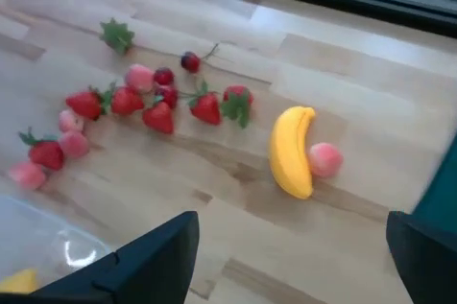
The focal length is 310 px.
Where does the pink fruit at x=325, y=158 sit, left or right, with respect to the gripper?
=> Right
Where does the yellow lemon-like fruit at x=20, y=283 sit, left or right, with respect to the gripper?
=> Left
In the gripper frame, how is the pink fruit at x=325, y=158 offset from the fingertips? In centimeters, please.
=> Right: 3.8 centimeters, down: 3.4 centimeters and forward: 17.6 centimeters
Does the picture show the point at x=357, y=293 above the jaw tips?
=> No
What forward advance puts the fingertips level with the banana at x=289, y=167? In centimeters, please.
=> ~17.1 centimeters
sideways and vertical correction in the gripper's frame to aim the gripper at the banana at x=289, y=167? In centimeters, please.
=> Right: 0.5 centimeters and down: 4.1 centimeters
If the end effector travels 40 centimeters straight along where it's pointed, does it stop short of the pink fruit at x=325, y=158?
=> No
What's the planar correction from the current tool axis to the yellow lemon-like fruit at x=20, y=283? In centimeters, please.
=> Left: 22.7 centimeters and down: 12.9 centimeters
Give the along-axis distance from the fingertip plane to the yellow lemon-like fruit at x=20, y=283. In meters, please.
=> ~0.119 meters
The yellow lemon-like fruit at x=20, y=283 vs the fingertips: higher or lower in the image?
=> Lower
